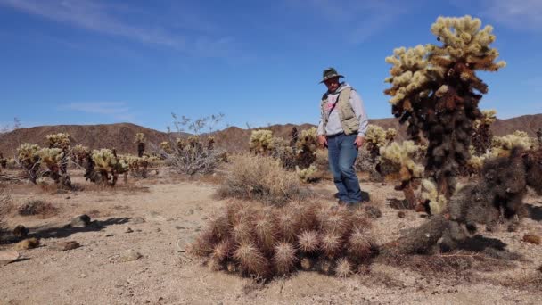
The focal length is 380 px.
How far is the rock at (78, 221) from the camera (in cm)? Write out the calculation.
Endpoints: (70, 221), (91, 221)
Actual size ≈ 29.3 cm
Apparent size = 91 − 70 = 21 px
Distance from the camera = focal length × actual size / apparent size = 380 × 29.3 / 21 = 530.2 cm
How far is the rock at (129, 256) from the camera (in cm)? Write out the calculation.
Endpoints: (119, 258), (143, 255)
Actual size ≈ 22.9 cm
Apparent size = √((143 − 119)² + (258 − 255)²) = 24 px
Distance from the camera = focal length × actual size / apparent size = 380 × 22.9 / 24 = 362.6 cm
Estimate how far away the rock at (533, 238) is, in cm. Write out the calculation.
Endpoints: (522, 237), (541, 240)
Actual size ≈ 19.1 cm
Apparent size = √((541 − 522)² + (240 − 237)²) = 19 px
Distance from the camera = focal length × actual size / apparent size = 380 × 19.1 / 19 = 382.0 cm
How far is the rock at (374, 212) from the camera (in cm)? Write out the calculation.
Endpoints: (365, 211), (381, 211)
Actual size ≈ 21.1 cm
Apparent size = 381 − 365 = 16 px
Distance from the camera = focal length × actual size / apparent size = 380 × 21.1 / 16 = 501.1 cm
